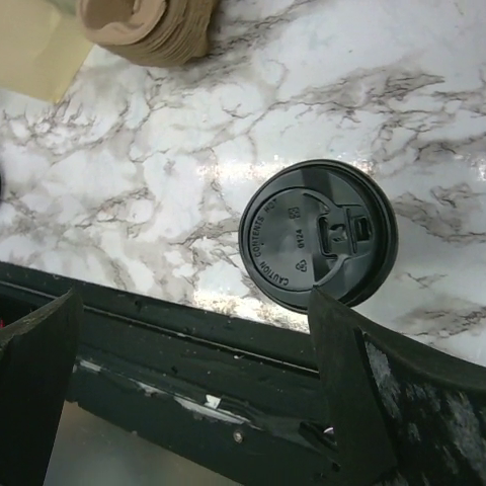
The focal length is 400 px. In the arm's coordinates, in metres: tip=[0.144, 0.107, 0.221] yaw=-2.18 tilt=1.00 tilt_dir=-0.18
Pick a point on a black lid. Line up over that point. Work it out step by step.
Black lid: pixel (319, 225)
Where the gripper would land: (289, 277)
Error right in the image ≈ 0.017 m
Error up in the image ≈ 0.030 m
Image right, in the arm's axes = (cos(yaw), sin(yaw)) = (cos(-2.18), sin(-2.18)) = (-0.572, -0.820)
Image up, in the arm's axes = (-sin(yaw), cos(yaw)) = (0.820, -0.572)
Move = error right · image right + error up · image up = 0.017 · (-0.572, -0.820) + 0.030 · (0.820, -0.572) = (0.015, -0.031) m
Target = tip + move = (0.144, 0.107) + (0.015, -0.031) = (0.159, 0.076) m
Length of the move = √(0.015² + (-0.031)²) = 0.034 m
Lined up already (within 0.02 m)? 0.034 ≥ 0.02, so no
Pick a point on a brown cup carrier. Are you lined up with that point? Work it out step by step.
Brown cup carrier: pixel (152, 32)
Where the gripper would land: (289, 277)
Error right in the image ≈ -0.122 m
Error up in the image ≈ 0.189 m
Image right, in the arm's axes = (cos(yaw), sin(yaw)) = (cos(-2.18), sin(-2.18)) = (-0.572, -0.820)
Image up, in the arm's axes = (-sin(yaw), cos(yaw)) = (0.820, -0.572)
Move = error right · image right + error up · image up = -0.122 · (-0.572, -0.820) + 0.189 · (0.820, -0.572) = (0.225, -0.008) m
Target = tip + move = (0.144, 0.107) + (0.225, -0.008) = (0.369, 0.099) m
Length of the move = √(0.225² + (-0.008)²) = 0.225 m
Lined up (within 0.02 m)? 0.225 ≥ 0.02, so no
